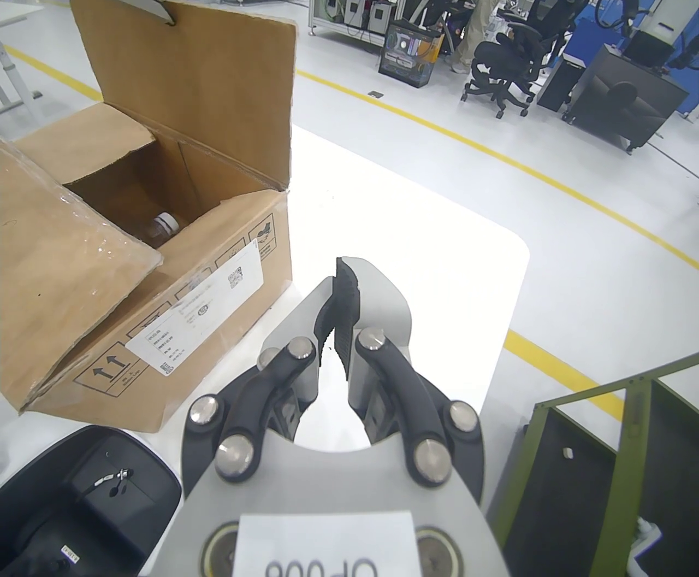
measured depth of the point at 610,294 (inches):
51.0
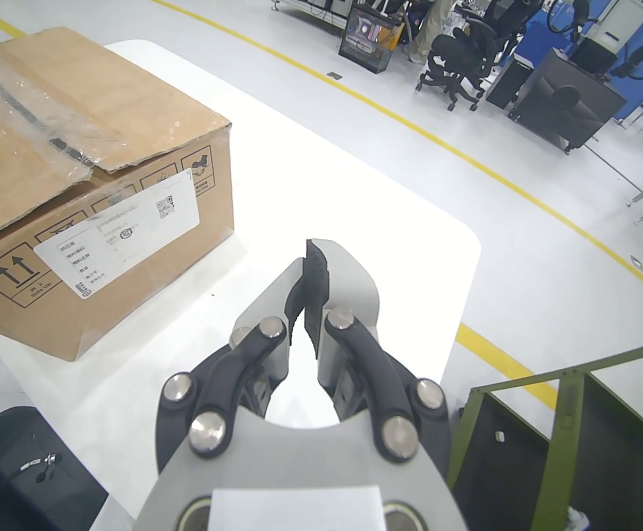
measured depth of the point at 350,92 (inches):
82.4
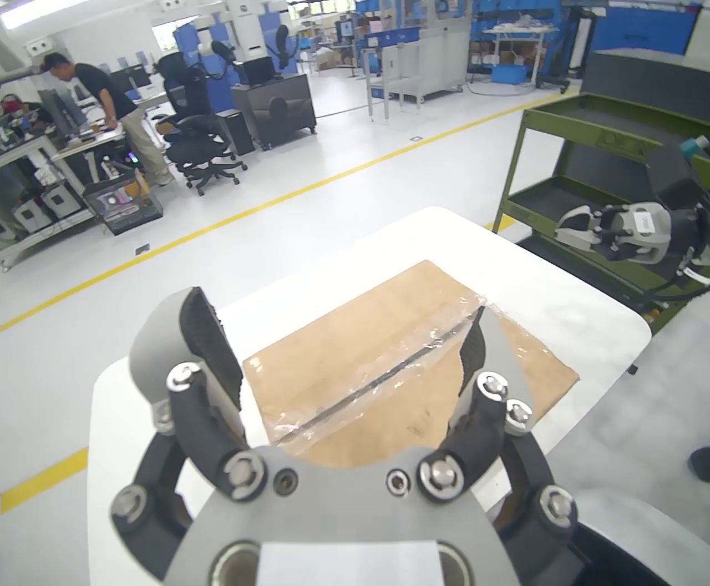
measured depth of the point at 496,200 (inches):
74.9
